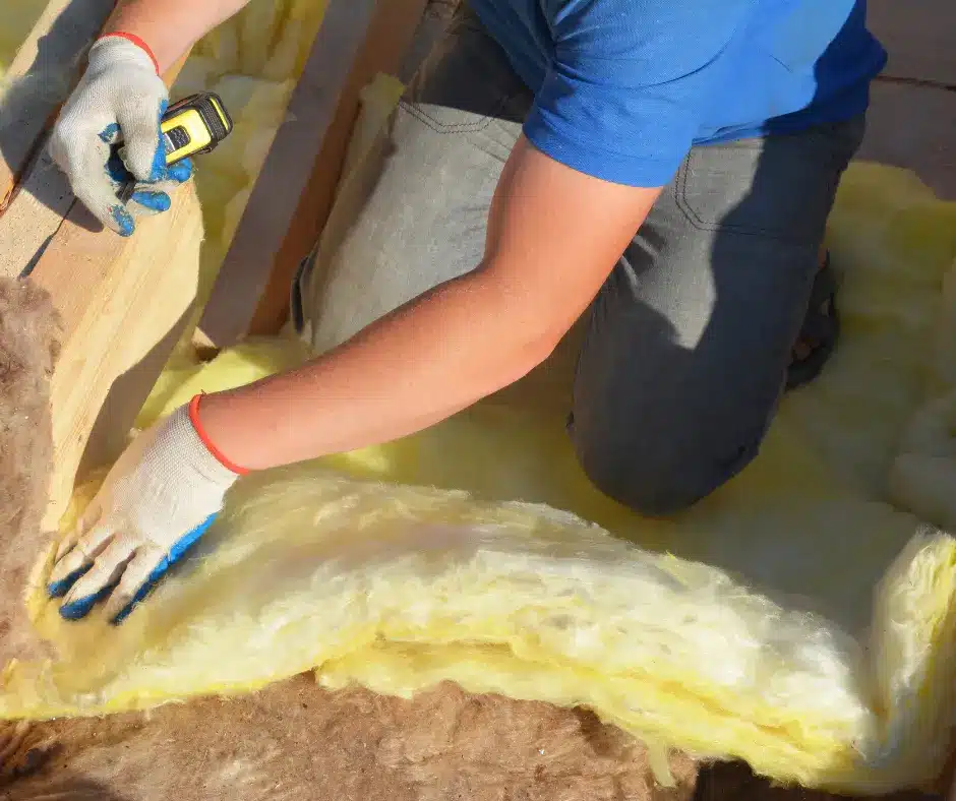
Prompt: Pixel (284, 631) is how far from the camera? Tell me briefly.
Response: Pixel (284, 631) lies at roughly 46.0 inches from the camera.

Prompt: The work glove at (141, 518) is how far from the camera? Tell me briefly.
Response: The work glove at (141, 518) lies at roughly 48.7 inches from the camera.

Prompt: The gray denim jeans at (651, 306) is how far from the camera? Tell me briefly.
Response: The gray denim jeans at (651, 306) lies at roughly 57.2 inches from the camera.

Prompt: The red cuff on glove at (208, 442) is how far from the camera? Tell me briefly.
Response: The red cuff on glove at (208, 442) lies at roughly 48.5 inches from the camera.

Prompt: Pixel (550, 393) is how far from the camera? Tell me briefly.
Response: Pixel (550, 393) lies at roughly 63.2 inches from the camera.

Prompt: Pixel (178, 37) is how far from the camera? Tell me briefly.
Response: Pixel (178, 37) lies at roughly 54.8 inches from the camera.

